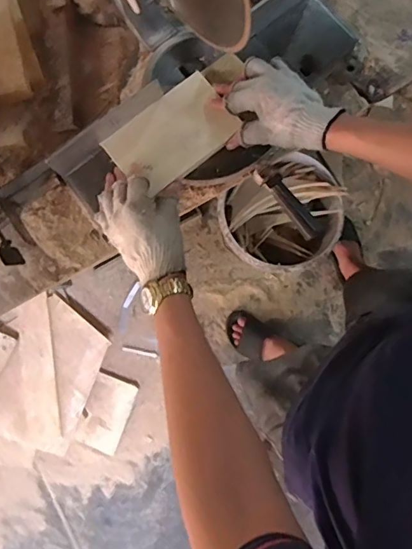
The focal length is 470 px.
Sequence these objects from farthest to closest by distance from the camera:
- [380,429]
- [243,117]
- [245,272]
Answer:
[245,272], [243,117], [380,429]

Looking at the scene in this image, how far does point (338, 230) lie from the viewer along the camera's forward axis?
1.139 metres

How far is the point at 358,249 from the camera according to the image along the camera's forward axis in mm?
1358

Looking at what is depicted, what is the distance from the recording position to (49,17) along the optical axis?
2.108 feet

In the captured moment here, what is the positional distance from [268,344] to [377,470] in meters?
1.013

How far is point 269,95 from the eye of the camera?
540 mm

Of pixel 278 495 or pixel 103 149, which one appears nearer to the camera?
pixel 278 495

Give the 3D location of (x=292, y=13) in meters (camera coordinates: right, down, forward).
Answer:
(0.124, -0.377, 0.619)

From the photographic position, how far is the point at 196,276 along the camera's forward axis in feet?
4.722

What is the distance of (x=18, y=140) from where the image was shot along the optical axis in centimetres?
63.2

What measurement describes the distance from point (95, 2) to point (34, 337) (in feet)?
3.262

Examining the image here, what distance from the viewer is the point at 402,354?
450 mm

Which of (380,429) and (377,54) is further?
(377,54)

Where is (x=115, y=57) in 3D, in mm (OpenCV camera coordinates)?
(-139, -335, 675)

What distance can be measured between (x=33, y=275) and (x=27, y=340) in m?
0.749

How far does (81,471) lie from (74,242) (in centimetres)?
96.3

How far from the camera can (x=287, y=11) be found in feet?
2.023

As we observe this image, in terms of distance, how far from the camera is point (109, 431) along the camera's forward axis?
1.429m

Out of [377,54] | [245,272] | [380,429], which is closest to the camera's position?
[380,429]

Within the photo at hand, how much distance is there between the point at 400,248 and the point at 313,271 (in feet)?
0.868

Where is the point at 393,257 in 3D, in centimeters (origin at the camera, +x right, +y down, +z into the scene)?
(55.7, -6.3, 139.7)

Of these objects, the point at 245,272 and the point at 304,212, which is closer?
the point at 304,212

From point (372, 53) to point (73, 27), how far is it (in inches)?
18.03
